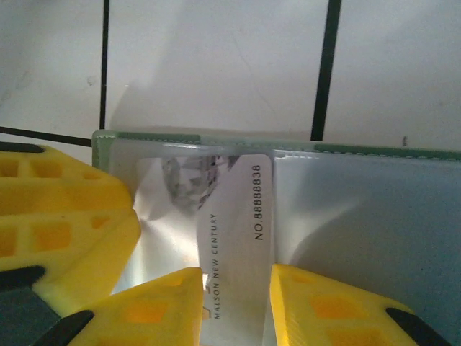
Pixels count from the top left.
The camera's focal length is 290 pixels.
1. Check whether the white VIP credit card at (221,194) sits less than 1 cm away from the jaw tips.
No
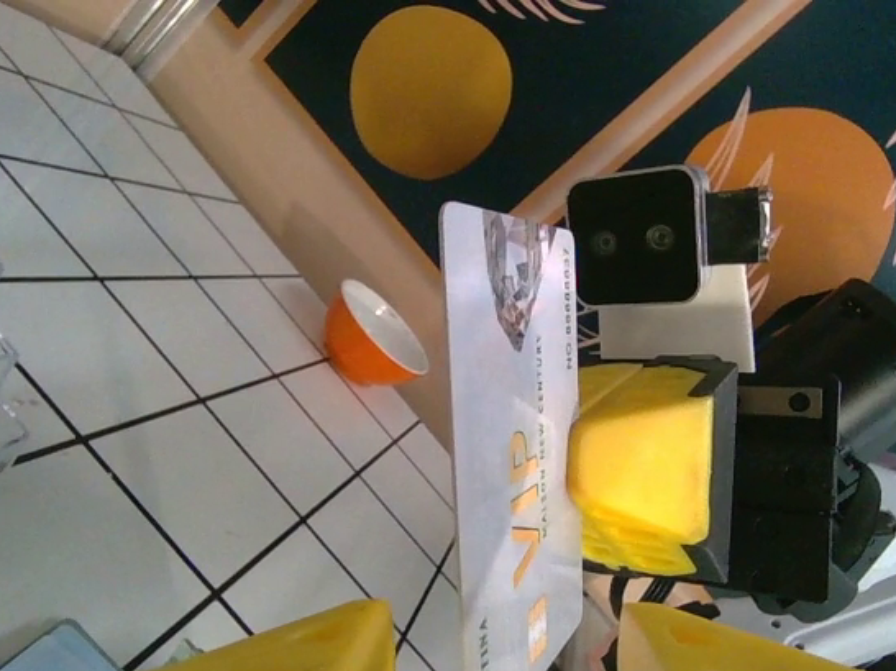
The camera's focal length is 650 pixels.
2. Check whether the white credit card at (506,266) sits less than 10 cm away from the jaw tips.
Yes
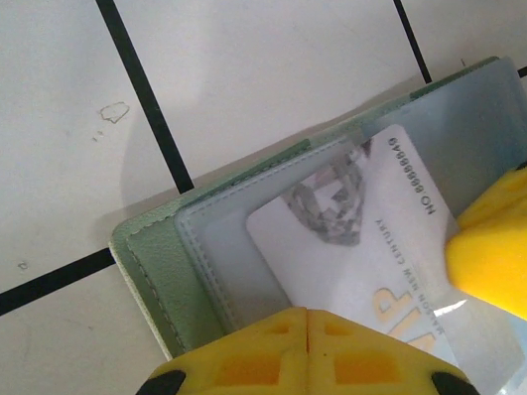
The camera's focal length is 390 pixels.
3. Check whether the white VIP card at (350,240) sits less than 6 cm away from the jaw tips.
Yes
